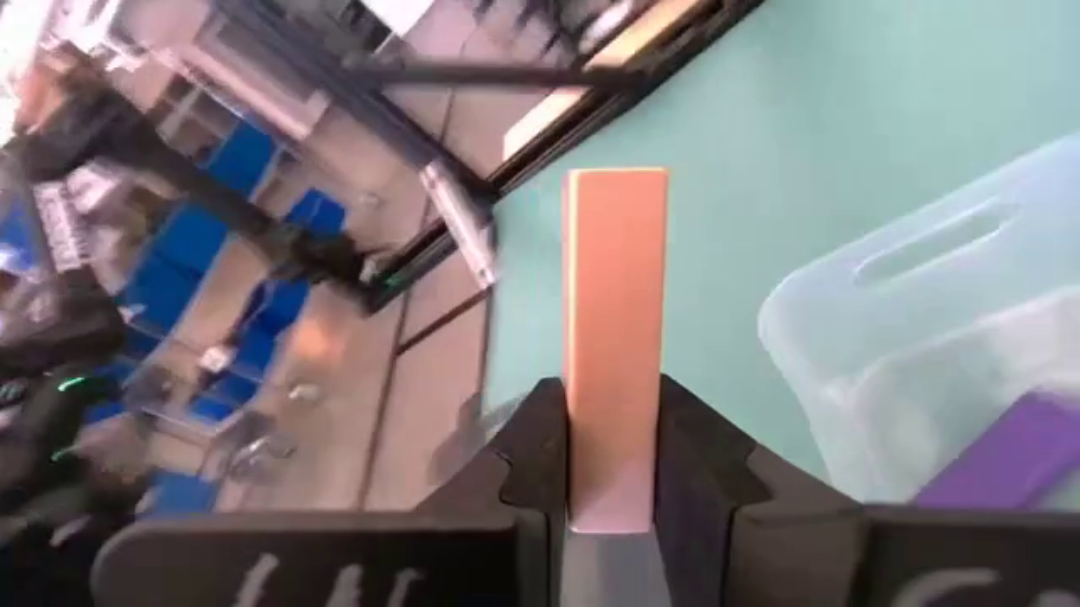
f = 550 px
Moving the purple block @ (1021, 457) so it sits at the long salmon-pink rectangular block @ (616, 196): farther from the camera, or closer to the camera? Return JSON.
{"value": "closer"}
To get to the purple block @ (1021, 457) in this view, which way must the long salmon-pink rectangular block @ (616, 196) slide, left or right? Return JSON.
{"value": "right"}
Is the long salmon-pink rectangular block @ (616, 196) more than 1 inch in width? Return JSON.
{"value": false}
